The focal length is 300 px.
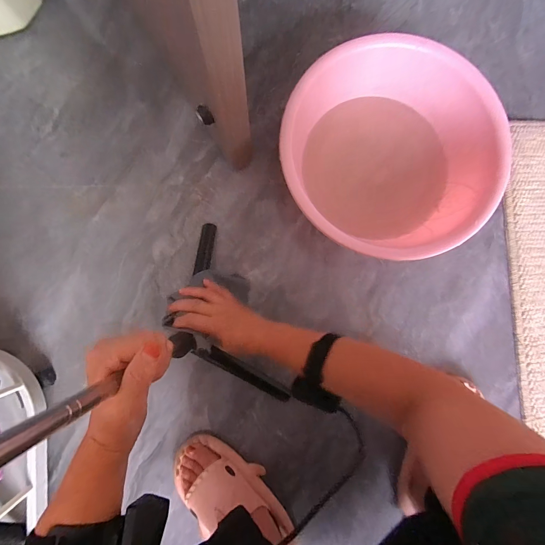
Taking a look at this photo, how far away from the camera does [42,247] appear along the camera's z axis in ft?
1.85

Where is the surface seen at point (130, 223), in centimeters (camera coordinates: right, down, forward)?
(-27.3, -9.5, 57.6)

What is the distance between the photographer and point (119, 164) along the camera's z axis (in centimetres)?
58.4

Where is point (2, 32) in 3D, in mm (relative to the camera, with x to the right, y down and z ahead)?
(-535, -474, 592)

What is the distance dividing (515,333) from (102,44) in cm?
101.0

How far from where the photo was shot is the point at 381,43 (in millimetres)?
500

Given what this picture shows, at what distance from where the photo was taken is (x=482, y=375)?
576 mm

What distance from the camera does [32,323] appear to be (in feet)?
1.82

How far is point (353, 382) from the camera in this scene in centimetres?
36.1

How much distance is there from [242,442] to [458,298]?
49.4cm

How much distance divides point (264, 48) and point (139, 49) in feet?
0.82

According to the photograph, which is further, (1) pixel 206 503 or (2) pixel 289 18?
(2) pixel 289 18

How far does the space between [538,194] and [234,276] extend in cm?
64.5

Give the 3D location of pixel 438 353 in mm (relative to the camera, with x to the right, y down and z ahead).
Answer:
(314, 154, 567)

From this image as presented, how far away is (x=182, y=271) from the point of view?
570mm

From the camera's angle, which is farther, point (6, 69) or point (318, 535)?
point (6, 69)

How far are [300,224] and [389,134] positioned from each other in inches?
10.21

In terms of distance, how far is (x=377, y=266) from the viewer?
22.97 inches

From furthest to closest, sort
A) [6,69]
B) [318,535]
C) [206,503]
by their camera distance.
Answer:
1. [6,69]
2. [318,535]
3. [206,503]

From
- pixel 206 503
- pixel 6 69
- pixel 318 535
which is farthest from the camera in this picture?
pixel 6 69

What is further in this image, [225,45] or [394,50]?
[225,45]

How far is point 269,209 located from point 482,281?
17.55 inches

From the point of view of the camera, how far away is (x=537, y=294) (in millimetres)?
592
